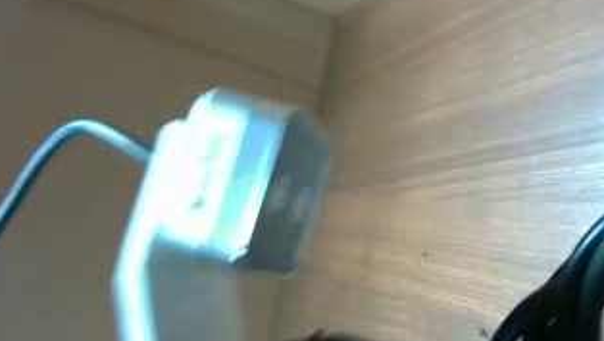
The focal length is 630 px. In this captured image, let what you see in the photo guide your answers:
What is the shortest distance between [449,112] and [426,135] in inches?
1.72

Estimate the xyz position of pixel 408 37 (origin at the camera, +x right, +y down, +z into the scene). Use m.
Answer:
(0.127, -0.155, 0.728)

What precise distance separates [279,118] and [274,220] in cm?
2.5

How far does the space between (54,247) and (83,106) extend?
18.9cm

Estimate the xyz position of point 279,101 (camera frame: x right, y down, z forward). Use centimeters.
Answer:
(-2.9, -10.2, 94.4)

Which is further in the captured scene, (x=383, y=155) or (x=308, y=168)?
(x=383, y=155)

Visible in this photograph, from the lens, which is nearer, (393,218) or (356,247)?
(393,218)

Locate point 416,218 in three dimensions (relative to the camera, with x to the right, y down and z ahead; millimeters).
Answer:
(117, 49, 622)

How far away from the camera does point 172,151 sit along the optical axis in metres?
0.160

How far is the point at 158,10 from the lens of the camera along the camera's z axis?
0.902 meters

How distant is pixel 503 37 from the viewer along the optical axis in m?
0.553

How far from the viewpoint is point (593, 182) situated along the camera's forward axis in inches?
16.24

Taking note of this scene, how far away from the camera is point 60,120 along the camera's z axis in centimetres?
86.9

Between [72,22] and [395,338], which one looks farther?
[72,22]

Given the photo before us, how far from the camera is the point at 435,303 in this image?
555 mm

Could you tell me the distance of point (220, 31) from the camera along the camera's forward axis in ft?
3.027

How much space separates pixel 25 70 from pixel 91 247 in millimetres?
244

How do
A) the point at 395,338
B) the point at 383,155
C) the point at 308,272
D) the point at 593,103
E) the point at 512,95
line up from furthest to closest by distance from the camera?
the point at 308,272 > the point at 383,155 > the point at 395,338 > the point at 512,95 > the point at 593,103

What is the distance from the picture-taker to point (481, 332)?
48.7 centimetres

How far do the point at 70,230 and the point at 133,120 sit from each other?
0.168m

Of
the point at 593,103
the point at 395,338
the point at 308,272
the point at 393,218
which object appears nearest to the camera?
the point at 593,103

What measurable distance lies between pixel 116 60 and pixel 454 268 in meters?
0.567

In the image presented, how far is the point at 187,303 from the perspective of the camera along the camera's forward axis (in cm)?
15.7
